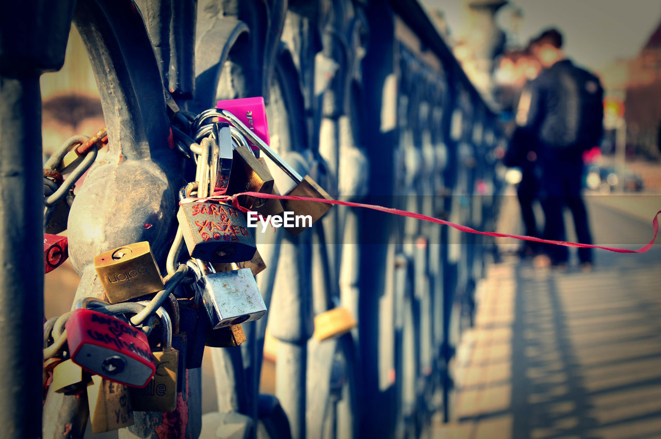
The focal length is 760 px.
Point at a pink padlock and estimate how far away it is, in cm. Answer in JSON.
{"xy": [249, 115], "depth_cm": 58.6}
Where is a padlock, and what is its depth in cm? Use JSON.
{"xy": [300, 181], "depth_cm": 55.5}
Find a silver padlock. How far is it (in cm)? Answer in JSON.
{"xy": [229, 295], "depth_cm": 49.5}
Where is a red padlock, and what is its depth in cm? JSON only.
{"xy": [110, 348], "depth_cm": 42.5}
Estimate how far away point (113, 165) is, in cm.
51.3
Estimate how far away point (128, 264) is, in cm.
46.2
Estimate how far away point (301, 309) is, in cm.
87.3
